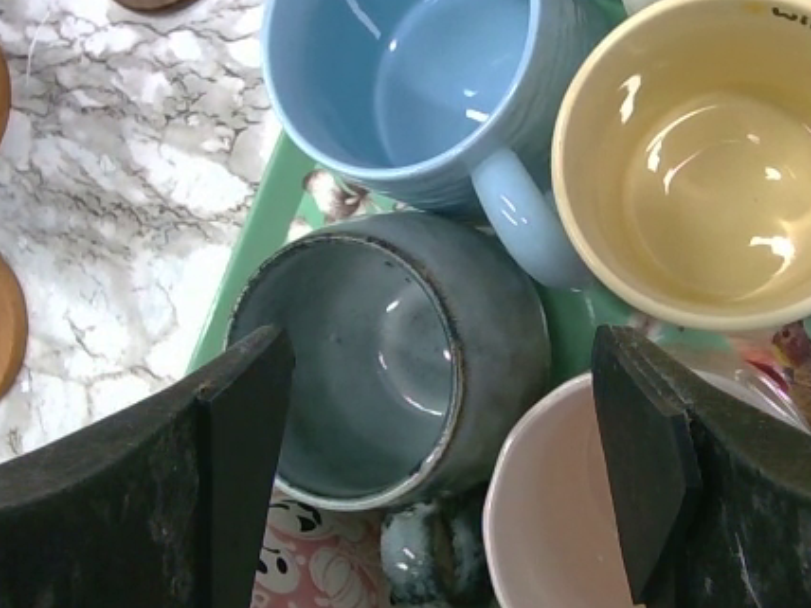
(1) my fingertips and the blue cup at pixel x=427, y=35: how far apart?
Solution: 176 millimetres
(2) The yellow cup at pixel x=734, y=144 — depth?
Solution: 255 millimetres
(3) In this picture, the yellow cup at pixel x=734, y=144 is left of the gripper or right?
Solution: right
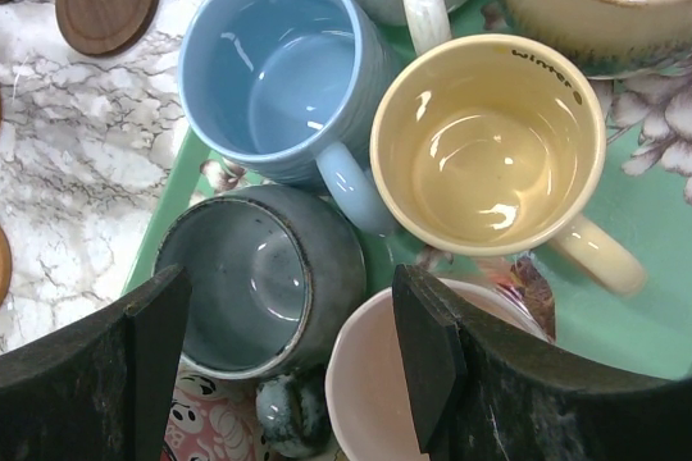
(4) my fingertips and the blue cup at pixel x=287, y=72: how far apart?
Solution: 183 millimetres
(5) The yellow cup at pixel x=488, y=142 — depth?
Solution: 264 millimetres
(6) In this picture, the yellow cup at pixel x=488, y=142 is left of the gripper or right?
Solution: right
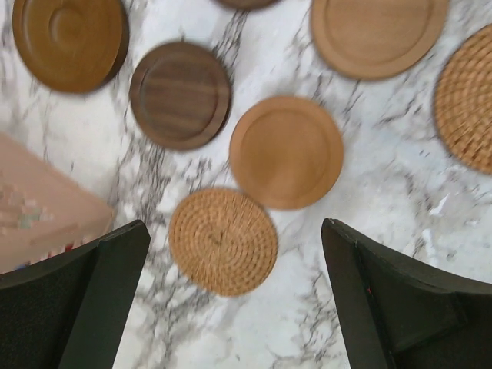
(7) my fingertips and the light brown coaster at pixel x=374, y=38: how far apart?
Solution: 168 millimetres
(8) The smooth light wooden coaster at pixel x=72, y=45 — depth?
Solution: 260 millimetres
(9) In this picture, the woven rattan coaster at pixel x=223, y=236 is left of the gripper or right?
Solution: left
